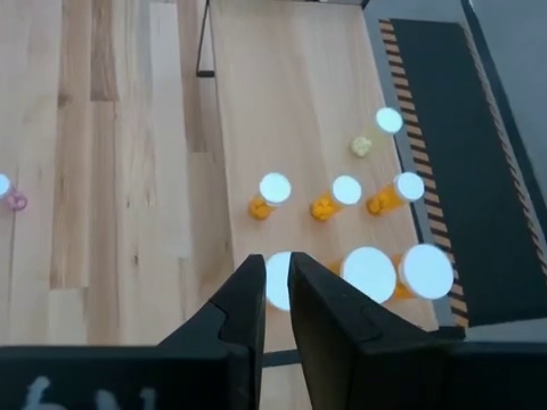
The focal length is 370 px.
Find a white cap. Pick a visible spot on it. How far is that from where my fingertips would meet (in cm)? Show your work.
Where the fingertips would meet: at (275, 268), depth ≈ 10.9 cm
White cap: at (366, 271), depth ≈ 29.1 cm
Ahead = object depth - fingertip depth = 29.1 - 10.9 = 18.2 cm
Right of the fingertips ≈ 8.9 cm
Down from the fingertips ≈ 3.4 cm
Straight-line distance = sqrt(ahead^2 + right^2 + down^2) = sqrt(18.2^2 + 8.9^2 + 3.4^2) = 20.5 cm
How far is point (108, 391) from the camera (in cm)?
3.6
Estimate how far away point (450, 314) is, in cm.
141.0
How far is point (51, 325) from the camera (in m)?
0.43
